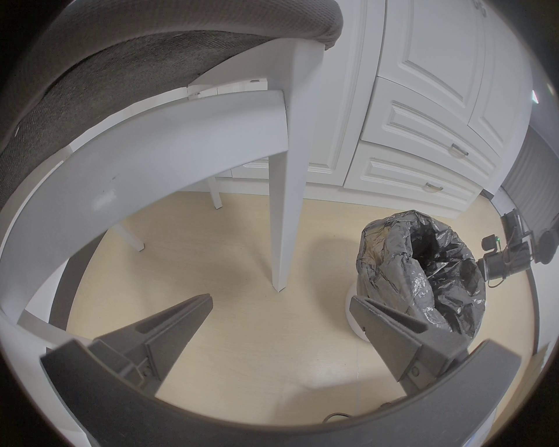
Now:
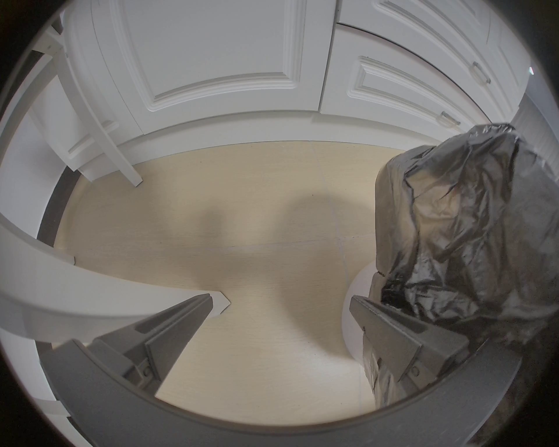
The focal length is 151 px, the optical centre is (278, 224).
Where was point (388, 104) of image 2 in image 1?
[386, 182]
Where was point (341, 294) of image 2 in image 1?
[346, 290]
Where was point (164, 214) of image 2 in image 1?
[242, 232]
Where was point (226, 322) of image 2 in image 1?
[281, 297]
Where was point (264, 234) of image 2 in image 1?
[306, 253]
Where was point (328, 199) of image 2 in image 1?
[342, 239]
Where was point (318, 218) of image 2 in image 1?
[335, 249]
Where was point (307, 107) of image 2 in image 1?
[336, 183]
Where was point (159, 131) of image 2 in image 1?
[243, 178]
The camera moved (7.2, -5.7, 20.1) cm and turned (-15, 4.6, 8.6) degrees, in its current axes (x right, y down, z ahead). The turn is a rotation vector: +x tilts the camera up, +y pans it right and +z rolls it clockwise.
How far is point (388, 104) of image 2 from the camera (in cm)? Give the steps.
In image 1: (386, 182)
Lens distortion: too large to triangulate
Estimated depth: about 23.4 cm
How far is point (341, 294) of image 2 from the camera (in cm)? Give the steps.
In image 1: (346, 290)
Lens distortion: too large to triangulate
Estimated depth: about 20.8 cm
